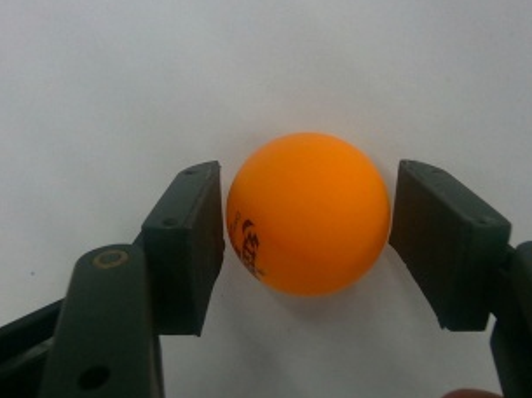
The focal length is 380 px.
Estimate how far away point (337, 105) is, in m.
0.12
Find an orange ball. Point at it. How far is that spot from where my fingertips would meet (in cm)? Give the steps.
Where the fingertips would meet: pixel (311, 221), depth ≈ 11.2 cm
Orange ball: pixel (307, 215), depth ≈ 8.2 cm
Ahead = object depth − fingertip depth = 8.2 − 11.2 = -3.0 cm
Right of the fingertips ≈ -0.3 cm
Down from the fingertips ≈ -0.3 cm
Total distance = √(ahead² + right² + down²) = √((-3.0)² + (-0.3)² + (-0.3)²) = 3.0 cm
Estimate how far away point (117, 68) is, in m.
0.12
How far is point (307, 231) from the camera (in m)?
0.08
